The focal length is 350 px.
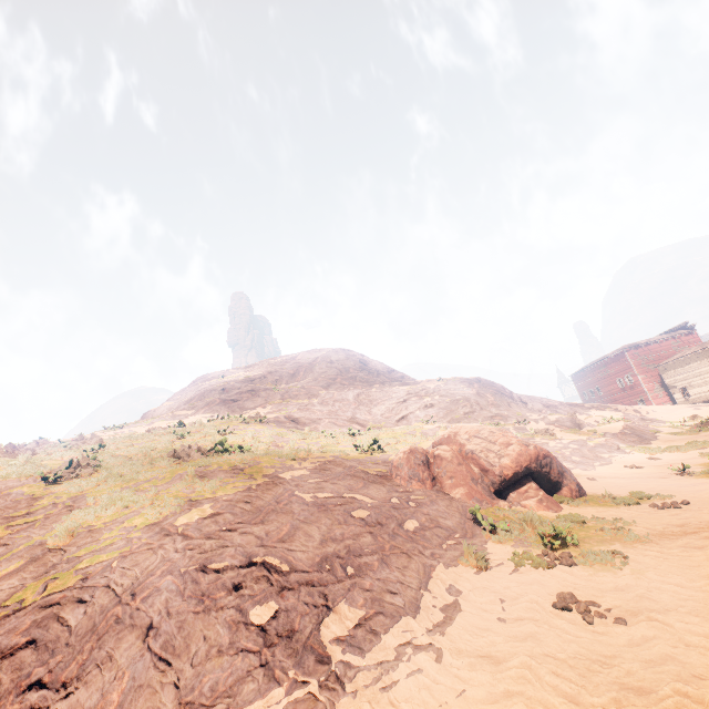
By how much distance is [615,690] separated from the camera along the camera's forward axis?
366cm

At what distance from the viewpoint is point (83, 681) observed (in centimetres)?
403

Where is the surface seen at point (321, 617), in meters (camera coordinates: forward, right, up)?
(5.01, -0.46, -3.72)

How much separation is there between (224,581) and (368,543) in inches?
104

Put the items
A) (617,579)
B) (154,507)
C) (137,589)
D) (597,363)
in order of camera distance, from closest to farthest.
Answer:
(137,589), (617,579), (154,507), (597,363)

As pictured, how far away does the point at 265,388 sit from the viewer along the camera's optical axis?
1484 inches

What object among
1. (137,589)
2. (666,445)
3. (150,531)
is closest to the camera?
(137,589)

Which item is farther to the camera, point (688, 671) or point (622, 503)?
point (622, 503)

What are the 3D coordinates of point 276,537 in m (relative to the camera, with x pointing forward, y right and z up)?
(6.48, -1.43, -3.35)

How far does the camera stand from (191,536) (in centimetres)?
628

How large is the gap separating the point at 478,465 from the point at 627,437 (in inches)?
656

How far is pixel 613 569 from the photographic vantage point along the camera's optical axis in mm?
6062

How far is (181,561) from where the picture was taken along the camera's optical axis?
5.68 metres

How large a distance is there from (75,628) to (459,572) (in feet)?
18.7

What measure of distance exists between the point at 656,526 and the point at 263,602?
825cm

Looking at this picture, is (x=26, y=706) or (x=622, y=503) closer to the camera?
(x=26, y=706)

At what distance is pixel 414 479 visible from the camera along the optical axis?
995cm

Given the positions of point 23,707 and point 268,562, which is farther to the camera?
point 268,562

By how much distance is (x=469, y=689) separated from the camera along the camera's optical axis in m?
3.90

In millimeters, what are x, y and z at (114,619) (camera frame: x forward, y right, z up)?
(4629, -3132, -3464)

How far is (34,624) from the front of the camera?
178 inches

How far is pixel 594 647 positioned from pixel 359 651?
2869 mm

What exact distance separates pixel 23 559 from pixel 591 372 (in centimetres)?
7571
